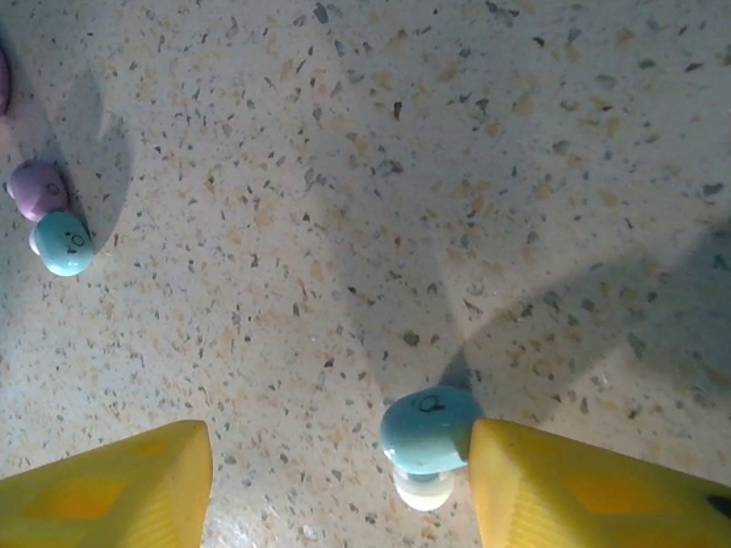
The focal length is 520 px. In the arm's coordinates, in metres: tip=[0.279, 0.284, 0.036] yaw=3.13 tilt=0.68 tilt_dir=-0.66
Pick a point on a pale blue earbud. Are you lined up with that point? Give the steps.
Pale blue earbud: pixel (431, 429)
Going straight down, the gripper lands at: (374, 423)
Offset right in the image ≈ 0.012 m
Offset up in the image ≈ 0.002 m
Image right, in the arm's axes = (cos(yaw), sin(yaw)) = (cos(3.13), sin(3.13)) = (-1.000, 0.012)
Image up, in the arm's axes = (-sin(yaw), cos(yaw)) = (-0.012, -1.000)
Move = offset right · image right + offset up · image up = 0.012 · (-1.000, 0.012) + 0.002 · (-0.012, -1.000) = (-0.012, -0.002) m
Target = tip + move = (0.279, 0.284) + (-0.012, -0.002) = (0.267, 0.282) m
Distance to move = √((-0.012)² + (-0.002)²) = 0.012 m
Lined up (within 0.02 m)? 0.012 < 0.02, so yes
